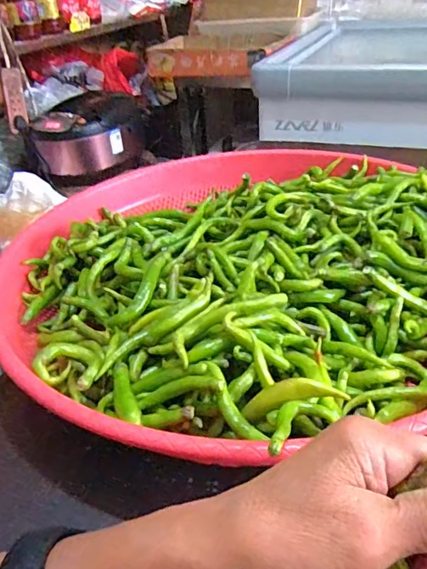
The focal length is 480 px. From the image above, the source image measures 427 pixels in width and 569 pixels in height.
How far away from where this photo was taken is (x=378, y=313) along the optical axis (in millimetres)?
396

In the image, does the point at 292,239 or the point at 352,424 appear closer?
the point at 352,424

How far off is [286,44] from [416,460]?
1636 millimetres

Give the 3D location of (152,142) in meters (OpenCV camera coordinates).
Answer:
(-0.251, -0.587, 1.962)

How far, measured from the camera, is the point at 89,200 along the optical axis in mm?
610

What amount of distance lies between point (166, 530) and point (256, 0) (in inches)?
74.29

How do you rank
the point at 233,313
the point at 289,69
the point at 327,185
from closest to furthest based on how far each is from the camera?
the point at 233,313 < the point at 327,185 < the point at 289,69

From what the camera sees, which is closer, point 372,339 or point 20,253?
point 372,339

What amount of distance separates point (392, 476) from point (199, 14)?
2099 mm

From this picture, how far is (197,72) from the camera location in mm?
1628

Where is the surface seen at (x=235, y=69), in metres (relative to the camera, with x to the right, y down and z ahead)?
(0.071, -0.691, 1.538)

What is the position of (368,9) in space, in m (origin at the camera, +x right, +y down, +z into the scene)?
(0.598, -1.065, 1.852)

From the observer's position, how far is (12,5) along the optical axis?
1.28 metres

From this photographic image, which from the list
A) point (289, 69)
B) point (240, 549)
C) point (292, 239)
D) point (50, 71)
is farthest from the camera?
point (50, 71)

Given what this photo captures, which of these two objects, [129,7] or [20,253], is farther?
[129,7]

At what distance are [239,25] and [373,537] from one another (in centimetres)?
184.0

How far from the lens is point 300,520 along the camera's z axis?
163mm

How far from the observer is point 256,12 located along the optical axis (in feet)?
5.61

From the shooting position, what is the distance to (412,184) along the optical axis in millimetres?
516

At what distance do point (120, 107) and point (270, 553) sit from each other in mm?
1378

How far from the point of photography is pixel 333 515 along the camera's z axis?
16.0cm

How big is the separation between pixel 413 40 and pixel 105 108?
128.4 cm

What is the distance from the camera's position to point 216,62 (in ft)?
5.08
